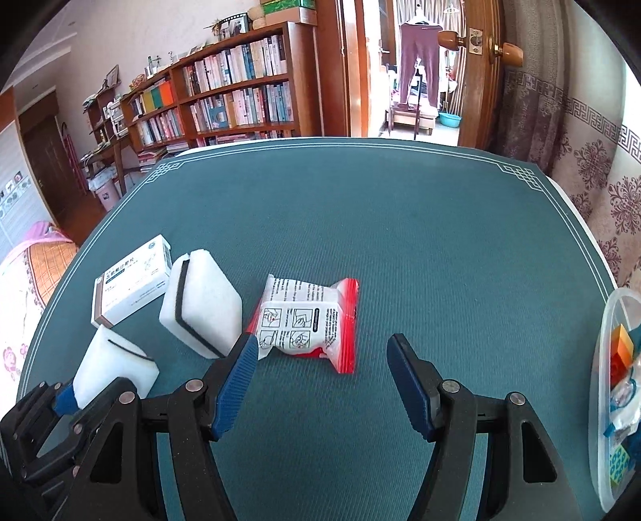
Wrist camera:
**Judging from the image, how far is the table @ (401, 225) from the medicine box @ (132, 282)? (Unit: meters) No need to be exact. Number only.**
0.25

**What's the depth of the packet @ (308, 320) in this frame? (Unit: meters) No need to be exact. Number only.**
0.14

**Please tell me the depth of the medicine box @ (132, 282) as seen from the camera. (Unit: meters) No need to be exact. Number only.**
0.18

